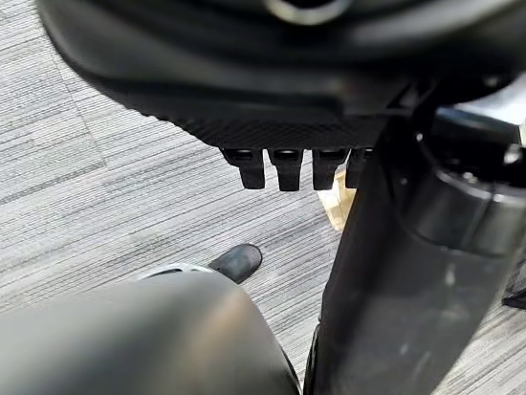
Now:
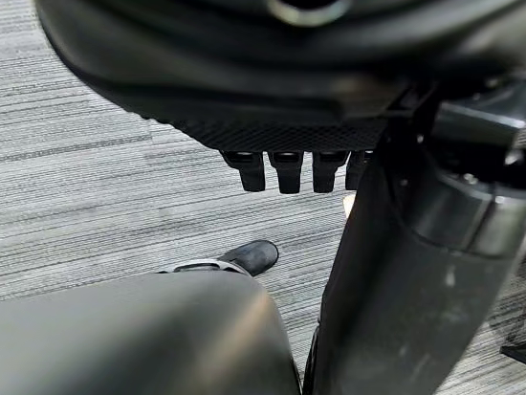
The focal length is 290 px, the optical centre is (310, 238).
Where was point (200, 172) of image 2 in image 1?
[163, 189]
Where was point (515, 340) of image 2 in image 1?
[514, 290]
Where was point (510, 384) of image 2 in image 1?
[518, 334]
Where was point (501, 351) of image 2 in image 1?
[503, 303]
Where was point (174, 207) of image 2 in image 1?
[145, 229]
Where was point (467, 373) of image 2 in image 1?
hidden
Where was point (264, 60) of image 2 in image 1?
on the gripper
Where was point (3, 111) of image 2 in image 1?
out of view
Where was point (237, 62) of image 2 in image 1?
on the gripper
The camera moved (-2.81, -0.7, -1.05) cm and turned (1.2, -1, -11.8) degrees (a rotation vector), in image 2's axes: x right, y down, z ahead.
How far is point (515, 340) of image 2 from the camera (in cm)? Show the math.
Same point in image 1: (514, 290)
Lens distortion: small
Without the rotation = (514, 290) rotated by (-1.2, 1, 11.8) degrees = (507, 339)
Shift in x = 507 − 515 = -8 px, too small to triangulate
Estimated depth ≈ 77.0 cm
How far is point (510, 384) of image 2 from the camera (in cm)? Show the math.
Same point in image 1: (518, 334)
Lens distortion: small
Without the rotation = (518, 334) rotated by (-1.2, 1, 11.8) degrees = (502, 384)
Shift in x = 502 − 510 = -8 px, too small to triangulate
Estimated depth ≈ 77.4 cm
